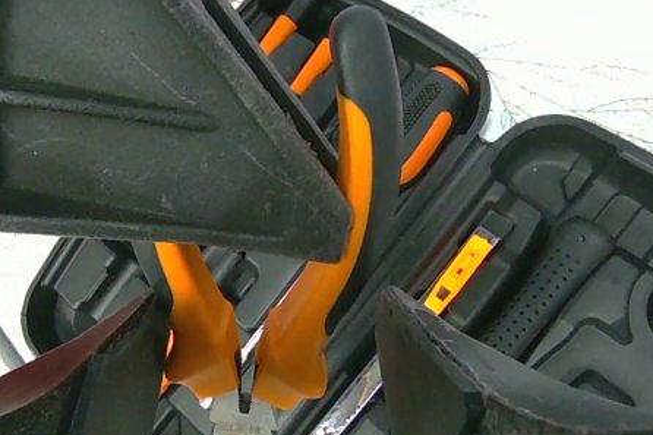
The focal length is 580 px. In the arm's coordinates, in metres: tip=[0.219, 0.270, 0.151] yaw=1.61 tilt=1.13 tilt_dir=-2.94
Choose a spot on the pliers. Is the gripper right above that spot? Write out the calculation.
Pliers: at (205, 361)
Where the gripper would land: (360, 324)
Gap right in the image ~ -0.010 m
Gap up in the image ~ -0.016 m
Image right, in the arm's axes = (cos(yaw), sin(yaw)) = (cos(1.61), sin(1.61)) = (-0.039, 0.999)
Image up, in the arm's axes = (-sin(yaw), cos(yaw)) = (-0.999, -0.039)
Move = gap right * image right + gap up * image up = -0.010 * (-0.039, 0.999) + (-0.016) * (-0.999, -0.039) = (0.016, -0.009) m
Target = tip + move = (0.219, 0.270) + (0.016, -0.009) = (0.235, 0.261) m
Length of the move = sqrt(0.016**2 + (-0.009)**2) = 0.018 m
Lined up (within 0.02 m)? 0.018 < 0.02, so yes
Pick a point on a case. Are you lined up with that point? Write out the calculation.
Case: at (612, 258)
Where the gripper would land: (360, 324)
Gap right in the image ~ 0.105 m
Gap up in the image ~ 0.024 m
Image right, in the arm's axes = (cos(yaw), sin(yaw)) = (cos(1.61), sin(1.61)) = (-0.039, 0.999)
Image up, in the arm's axes = (-sin(yaw), cos(yaw)) = (-0.999, -0.039)
Move = gap right * image right + gap up * image up = 0.105 * (-0.039, 0.999) + 0.024 * (-0.999, -0.039) = (-0.028, 0.104) m
Target = tip + move = (0.219, 0.270) + (-0.028, 0.104) = (0.191, 0.374) m
Length of the move = sqrt((-0.028)**2 + 0.104**2) = 0.108 m
Lined up (within 0.02 m)? 0.108 >= 0.02, so no
